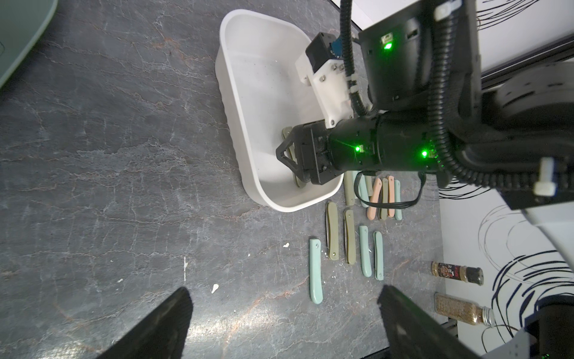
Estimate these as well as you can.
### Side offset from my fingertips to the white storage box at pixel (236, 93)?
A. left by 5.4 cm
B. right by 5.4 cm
A

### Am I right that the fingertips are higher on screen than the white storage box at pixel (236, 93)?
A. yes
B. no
B

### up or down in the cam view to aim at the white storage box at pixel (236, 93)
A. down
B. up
B

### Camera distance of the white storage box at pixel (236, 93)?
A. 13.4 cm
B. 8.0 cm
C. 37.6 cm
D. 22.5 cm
D

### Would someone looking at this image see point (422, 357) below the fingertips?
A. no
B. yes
B

